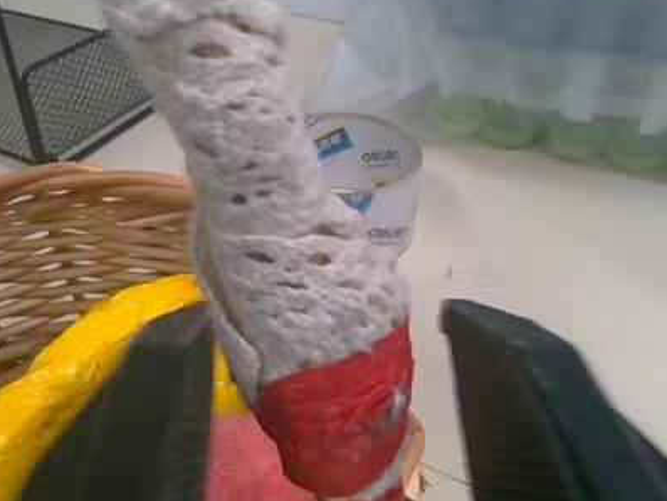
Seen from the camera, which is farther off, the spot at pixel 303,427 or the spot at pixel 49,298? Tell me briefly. The spot at pixel 49,298 is further away.
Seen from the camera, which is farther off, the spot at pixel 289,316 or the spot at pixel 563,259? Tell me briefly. The spot at pixel 563,259 is further away.
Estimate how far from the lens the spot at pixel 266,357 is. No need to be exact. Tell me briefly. Looks like 9cm.
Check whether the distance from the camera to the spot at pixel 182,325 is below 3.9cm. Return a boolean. false
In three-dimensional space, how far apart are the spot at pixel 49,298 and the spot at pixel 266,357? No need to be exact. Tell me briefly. It comes to 15cm.
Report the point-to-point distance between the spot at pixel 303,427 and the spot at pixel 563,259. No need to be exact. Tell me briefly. Close to 29cm.
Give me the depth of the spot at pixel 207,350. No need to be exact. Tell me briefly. Its depth is about 8cm.
